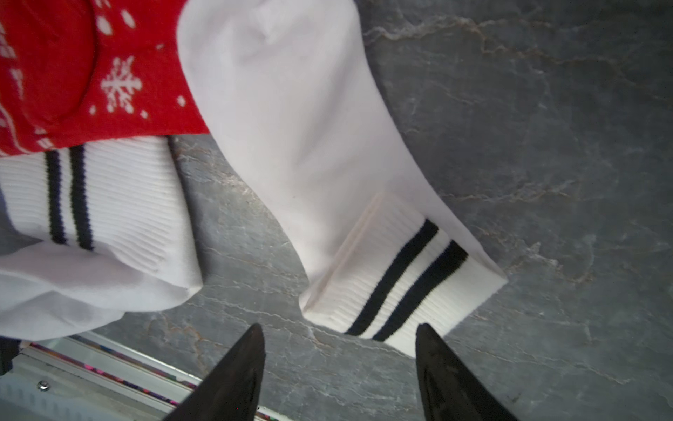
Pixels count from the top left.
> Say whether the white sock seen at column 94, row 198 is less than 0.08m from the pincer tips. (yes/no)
no
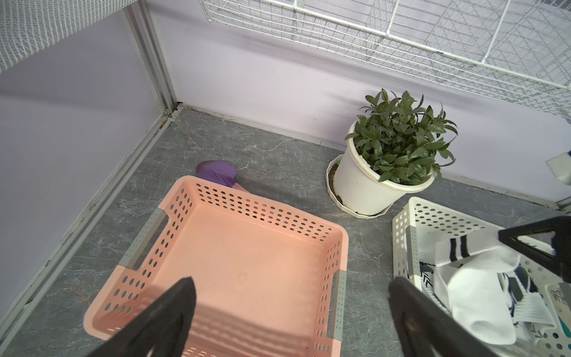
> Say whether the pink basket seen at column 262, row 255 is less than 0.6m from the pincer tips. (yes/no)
yes
